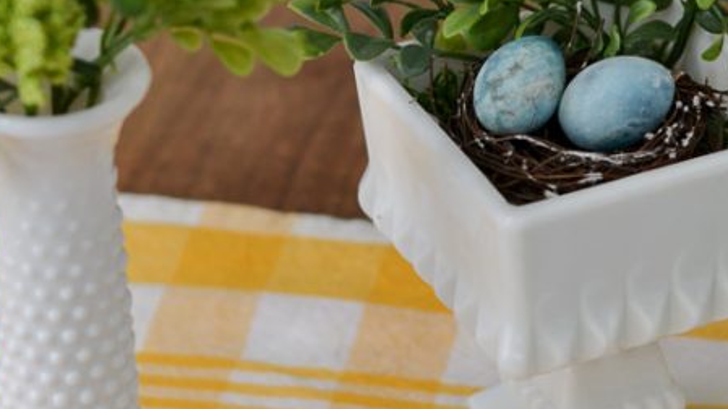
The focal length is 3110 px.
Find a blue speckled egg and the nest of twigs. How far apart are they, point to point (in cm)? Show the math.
Blue speckled egg: pixel (615, 103), depth ≈ 93.0 cm
Nest of twigs: pixel (576, 166), depth ≈ 92.9 cm
Difference in the image plane ≈ 2.2 cm
Depth difference = 93.0 - 92.9 = 0.1 cm
Distance = √(difference in the image plane² + depth difference²) = √(2.2² + 0.1²) = 2.2 cm
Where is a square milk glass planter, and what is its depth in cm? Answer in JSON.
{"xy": [599, 307], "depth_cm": 91.8}
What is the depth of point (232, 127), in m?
1.213
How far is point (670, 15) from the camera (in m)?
0.993
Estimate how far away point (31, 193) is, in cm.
85.9
